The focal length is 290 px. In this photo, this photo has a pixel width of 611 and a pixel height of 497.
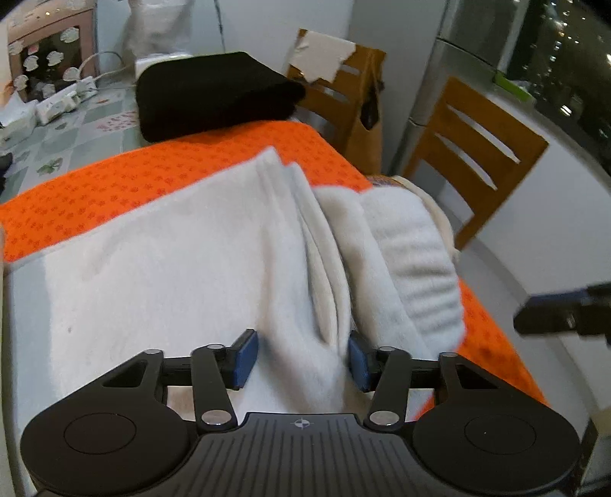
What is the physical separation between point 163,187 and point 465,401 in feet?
1.107

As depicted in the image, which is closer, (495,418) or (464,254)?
(495,418)

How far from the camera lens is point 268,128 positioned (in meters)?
0.411

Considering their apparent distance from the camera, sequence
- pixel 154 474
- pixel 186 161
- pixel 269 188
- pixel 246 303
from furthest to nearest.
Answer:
1. pixel 186 161
2. pixel 269 188
3. pixel 246 303
4. pixel 154 474

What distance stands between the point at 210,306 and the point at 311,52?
1.131m

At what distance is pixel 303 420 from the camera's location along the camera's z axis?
6.2 cm

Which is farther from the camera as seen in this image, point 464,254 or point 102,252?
point 464,254

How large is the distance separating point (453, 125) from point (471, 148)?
0.107 meters

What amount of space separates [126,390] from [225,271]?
11.3 cm

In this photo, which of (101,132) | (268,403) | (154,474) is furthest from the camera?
(101,132)

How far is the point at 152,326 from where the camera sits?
0.474ft

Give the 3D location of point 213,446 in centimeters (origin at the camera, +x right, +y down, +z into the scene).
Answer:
(-1.9, 3.9, 5.0)

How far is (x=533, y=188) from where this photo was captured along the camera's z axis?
1.036 m

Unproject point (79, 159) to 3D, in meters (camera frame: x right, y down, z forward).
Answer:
(-0.352, -0.166, 0.327)

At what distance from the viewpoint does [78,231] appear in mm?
238

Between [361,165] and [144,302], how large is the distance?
914mm

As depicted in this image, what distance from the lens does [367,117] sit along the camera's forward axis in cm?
80.4

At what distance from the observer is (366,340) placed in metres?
0.133

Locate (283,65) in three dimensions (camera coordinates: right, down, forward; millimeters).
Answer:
(-84, -857, 1019)

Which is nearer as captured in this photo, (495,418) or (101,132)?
(495,418)

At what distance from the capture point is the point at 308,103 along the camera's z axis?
40.10 inches

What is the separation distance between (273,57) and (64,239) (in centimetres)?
112.6

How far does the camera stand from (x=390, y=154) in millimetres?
1174
